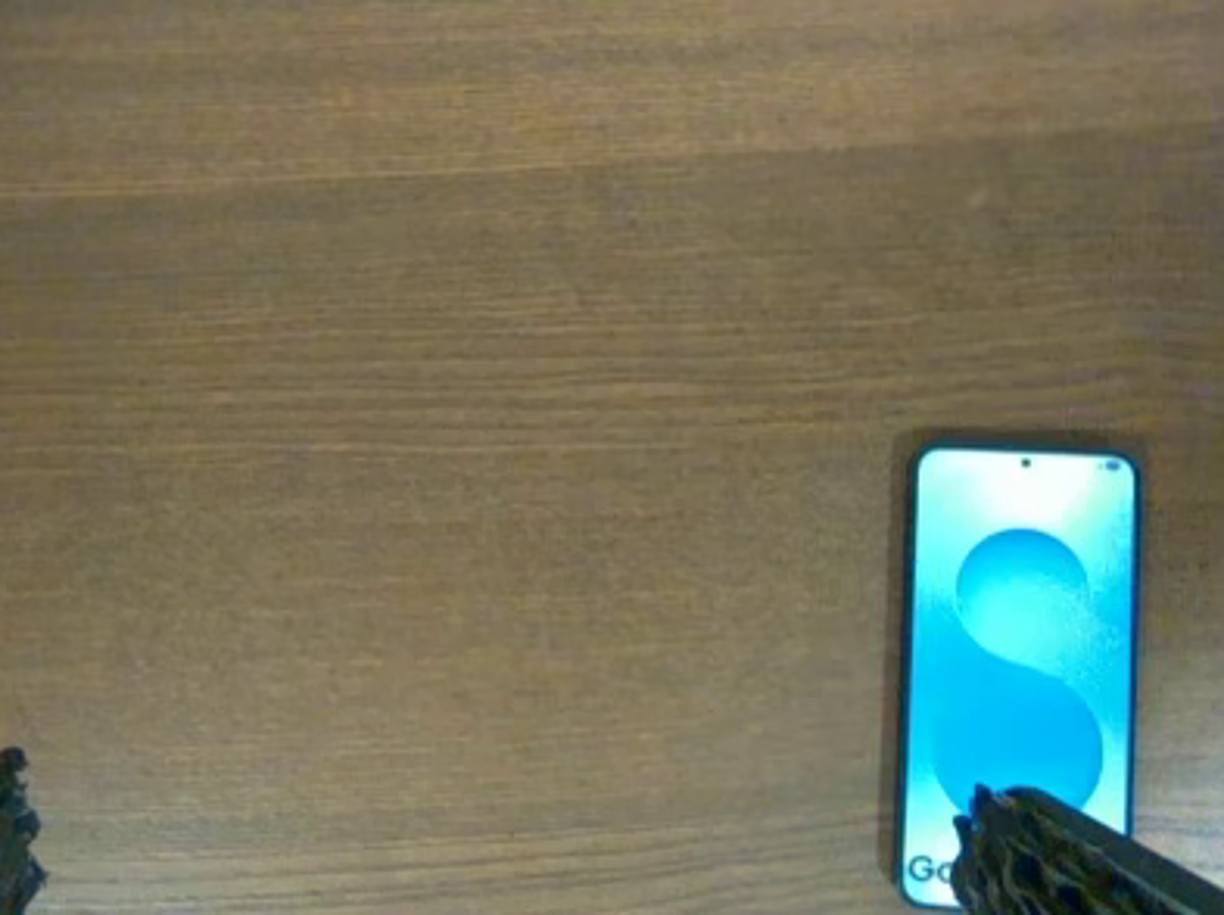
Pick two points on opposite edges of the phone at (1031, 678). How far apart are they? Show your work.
True span ≈ 7.5 cm
Edges: (904, 674), (1131, 682)
Apparent span = √((1131 − 904)² + (682 − 674)²) = 227 px
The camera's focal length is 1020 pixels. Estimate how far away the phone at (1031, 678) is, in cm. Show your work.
Distance from the camera = focal length × true span / apparent span = 1020 × 7.5 / 227 = 33.7 cm
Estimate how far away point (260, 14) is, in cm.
38.5
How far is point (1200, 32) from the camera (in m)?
0.359
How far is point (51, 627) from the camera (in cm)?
37.6
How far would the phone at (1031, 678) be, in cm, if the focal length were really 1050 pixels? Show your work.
Distance from the camera = focal length × true span / apparent span = 1050 × 7.5 / 227 = 34.7 cm
